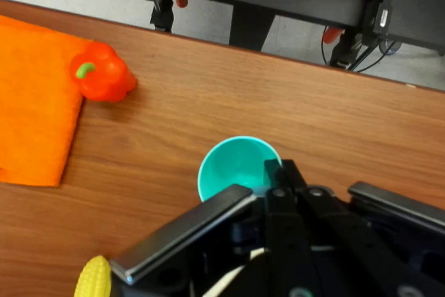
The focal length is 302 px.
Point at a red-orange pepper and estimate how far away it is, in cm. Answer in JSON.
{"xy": [103, 76], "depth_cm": 26.9}
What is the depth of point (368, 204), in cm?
11.9
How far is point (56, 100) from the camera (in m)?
0.307
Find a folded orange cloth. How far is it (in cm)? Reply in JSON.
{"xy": [19, 102], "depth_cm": 30.6}
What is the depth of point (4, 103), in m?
0.305
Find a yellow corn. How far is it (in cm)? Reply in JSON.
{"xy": [94, 276], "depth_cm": 28.7}
